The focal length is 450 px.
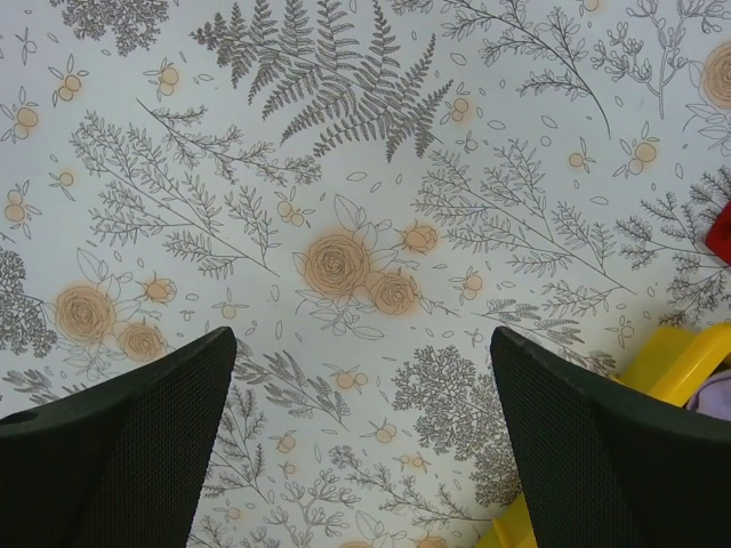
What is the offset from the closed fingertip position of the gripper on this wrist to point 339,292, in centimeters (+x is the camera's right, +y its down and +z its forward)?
(-1.5, -1.0, 14.2)

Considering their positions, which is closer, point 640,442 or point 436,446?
point 640,442

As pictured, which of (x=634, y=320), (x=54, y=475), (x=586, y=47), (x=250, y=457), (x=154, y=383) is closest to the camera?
(x=54, y=475)

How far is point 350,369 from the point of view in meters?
0.299

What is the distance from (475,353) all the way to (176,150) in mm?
231

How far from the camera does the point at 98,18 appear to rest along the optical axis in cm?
26.6

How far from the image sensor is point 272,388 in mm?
303

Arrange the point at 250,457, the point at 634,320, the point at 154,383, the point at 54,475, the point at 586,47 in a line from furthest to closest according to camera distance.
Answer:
1. the point at 250,457
2. the point at 634,320
3. the point at 586,47
4. the point at 154,383
5. the point at 54,475

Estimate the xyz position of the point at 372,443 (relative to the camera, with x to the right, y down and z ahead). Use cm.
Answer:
(0.5, 11.3, 30.8)

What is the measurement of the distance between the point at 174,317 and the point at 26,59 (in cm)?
18.0

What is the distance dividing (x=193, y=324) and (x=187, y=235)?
0.059 meters

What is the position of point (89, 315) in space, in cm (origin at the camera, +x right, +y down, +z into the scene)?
(-18.4, 2.4, 29.7)

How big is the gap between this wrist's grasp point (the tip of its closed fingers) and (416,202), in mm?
151

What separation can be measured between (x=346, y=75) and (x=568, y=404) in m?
0.237

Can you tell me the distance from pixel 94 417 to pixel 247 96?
0.786ft

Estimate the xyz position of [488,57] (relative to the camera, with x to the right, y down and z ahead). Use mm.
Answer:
(73, -132, 265)

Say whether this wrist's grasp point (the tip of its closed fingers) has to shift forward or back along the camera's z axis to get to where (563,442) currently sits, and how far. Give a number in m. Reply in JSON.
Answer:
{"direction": "back", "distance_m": 0.055}

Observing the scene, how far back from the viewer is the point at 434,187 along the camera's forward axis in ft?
0.914

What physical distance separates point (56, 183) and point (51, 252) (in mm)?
45

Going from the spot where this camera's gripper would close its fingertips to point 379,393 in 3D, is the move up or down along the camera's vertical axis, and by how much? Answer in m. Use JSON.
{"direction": "down", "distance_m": 0.058}

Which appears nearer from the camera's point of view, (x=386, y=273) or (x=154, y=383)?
(x=154, y=383)

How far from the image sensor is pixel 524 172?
276 mm

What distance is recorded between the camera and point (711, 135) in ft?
0.884

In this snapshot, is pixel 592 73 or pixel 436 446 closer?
pixel 592 73

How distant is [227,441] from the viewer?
0.310m

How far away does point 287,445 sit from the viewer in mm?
309

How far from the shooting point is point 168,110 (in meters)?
0.274
